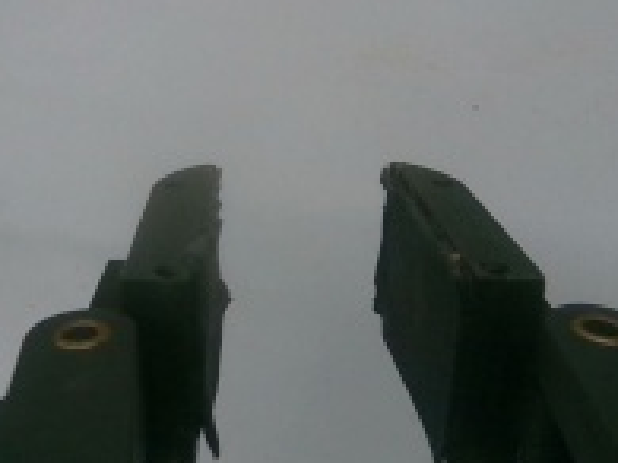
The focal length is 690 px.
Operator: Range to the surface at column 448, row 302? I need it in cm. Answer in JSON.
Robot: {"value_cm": 7.8}
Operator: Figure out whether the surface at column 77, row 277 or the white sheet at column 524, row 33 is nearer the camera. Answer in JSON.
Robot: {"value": "surface at column 77, row 277"}
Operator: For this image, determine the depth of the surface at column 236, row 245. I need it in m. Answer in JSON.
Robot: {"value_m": 0.216}
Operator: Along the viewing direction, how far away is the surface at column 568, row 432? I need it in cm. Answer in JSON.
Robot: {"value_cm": 6.7}
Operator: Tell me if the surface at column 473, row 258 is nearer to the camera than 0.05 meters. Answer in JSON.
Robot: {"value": false}
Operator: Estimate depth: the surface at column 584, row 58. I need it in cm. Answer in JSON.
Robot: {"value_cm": 26.2}
